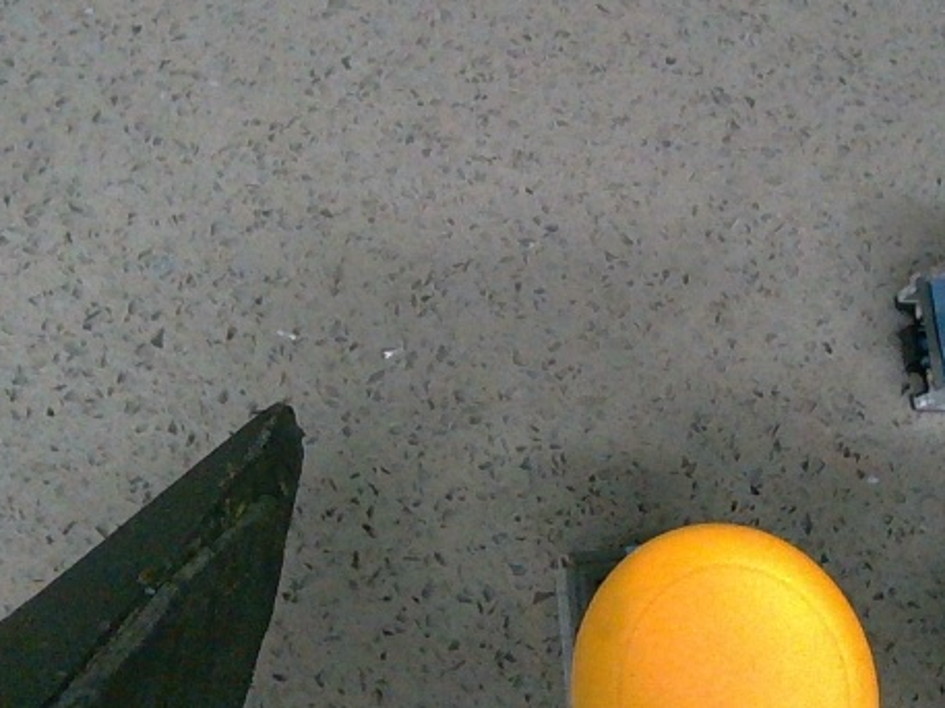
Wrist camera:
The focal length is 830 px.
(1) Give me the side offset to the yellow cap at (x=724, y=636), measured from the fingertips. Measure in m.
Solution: 0.010m right or so.
